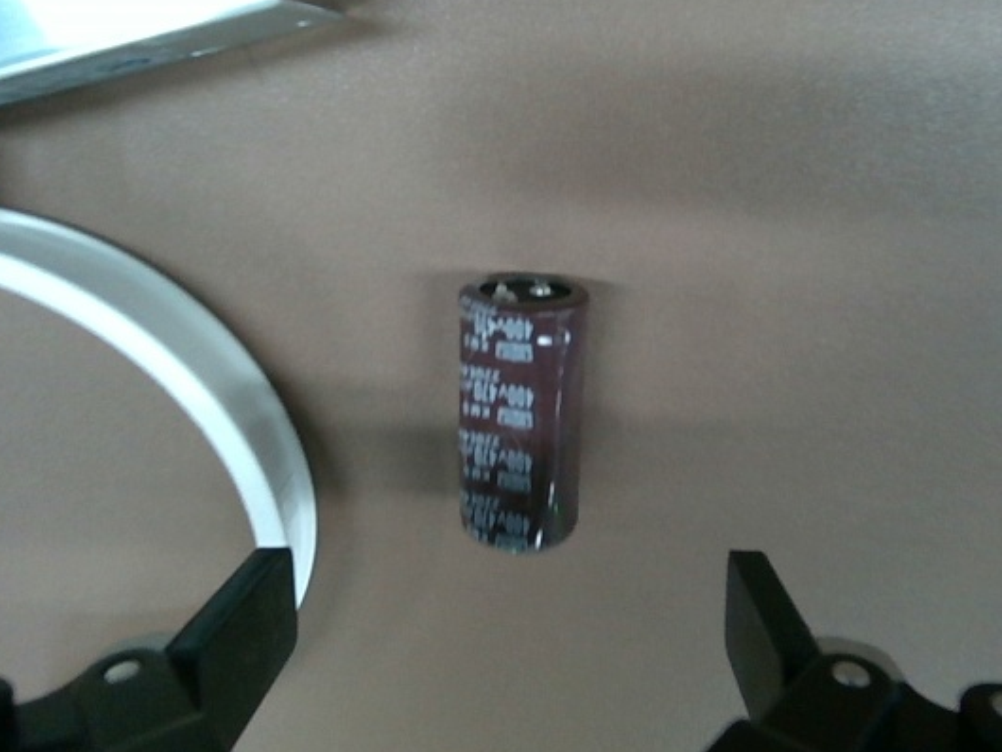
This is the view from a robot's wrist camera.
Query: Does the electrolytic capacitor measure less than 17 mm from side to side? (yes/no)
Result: no
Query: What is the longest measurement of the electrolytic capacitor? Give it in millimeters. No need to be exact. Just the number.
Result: 66
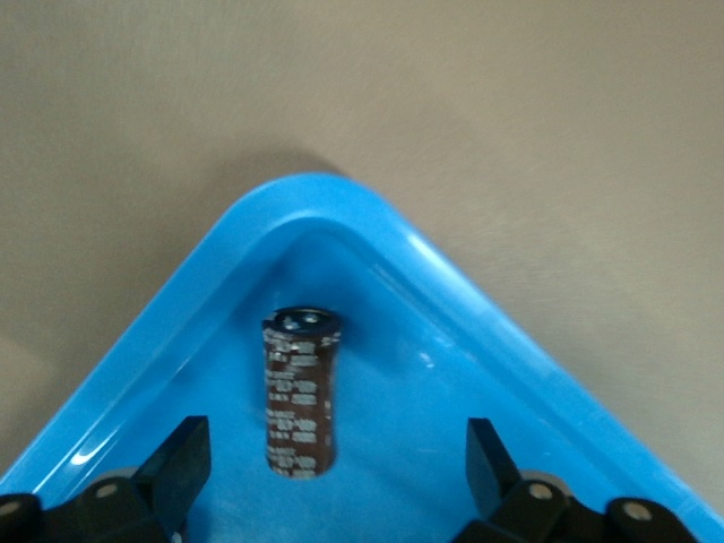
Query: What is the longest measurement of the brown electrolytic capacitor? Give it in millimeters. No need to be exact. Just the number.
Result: 66
